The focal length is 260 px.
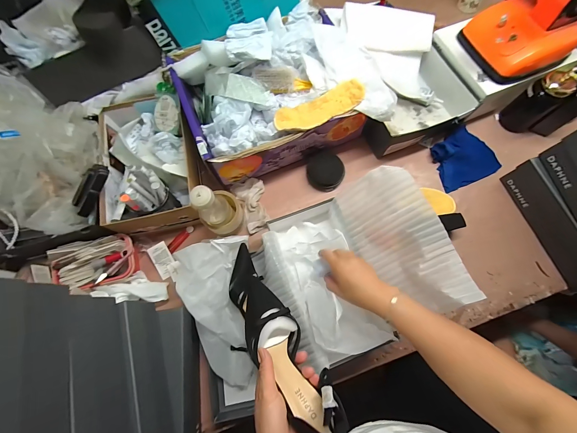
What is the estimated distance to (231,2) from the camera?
21.97 inches

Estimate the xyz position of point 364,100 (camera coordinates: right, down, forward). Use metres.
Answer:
(0.159, -0.243, 0.543)

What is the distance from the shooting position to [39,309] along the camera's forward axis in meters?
0.26

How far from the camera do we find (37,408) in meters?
0.23

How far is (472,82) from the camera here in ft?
2.02

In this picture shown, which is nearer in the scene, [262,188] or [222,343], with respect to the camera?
[222,343]

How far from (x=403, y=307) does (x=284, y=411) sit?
0.703ft

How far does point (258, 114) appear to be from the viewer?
583mm

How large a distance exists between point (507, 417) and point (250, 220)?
517 mm

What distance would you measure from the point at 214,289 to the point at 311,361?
220 mm

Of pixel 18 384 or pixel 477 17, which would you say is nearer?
pixel 18 384

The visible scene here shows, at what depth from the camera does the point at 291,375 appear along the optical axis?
359mm

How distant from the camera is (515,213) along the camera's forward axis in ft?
2.06

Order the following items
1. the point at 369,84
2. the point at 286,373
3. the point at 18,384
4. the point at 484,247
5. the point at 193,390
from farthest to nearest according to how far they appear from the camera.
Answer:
the point at 484,247, the point at 369,84, the point at 193,390, the point at 286,373, the point at 18,384

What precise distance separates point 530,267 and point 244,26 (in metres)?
0.85

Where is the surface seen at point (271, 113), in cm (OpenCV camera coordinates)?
(-3.8, -22.7, 57.0)

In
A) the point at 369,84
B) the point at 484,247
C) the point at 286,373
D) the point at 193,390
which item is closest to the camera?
the point at 286,373

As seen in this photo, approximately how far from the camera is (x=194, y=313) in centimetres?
46.7

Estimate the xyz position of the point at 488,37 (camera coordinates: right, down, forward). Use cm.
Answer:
(45.9, -41.3, 59.4)

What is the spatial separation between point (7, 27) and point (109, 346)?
60.7 centimetres

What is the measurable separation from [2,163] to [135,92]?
0.28 meters

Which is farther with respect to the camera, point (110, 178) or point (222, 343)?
point (110, 178)

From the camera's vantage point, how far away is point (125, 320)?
38.5 cm
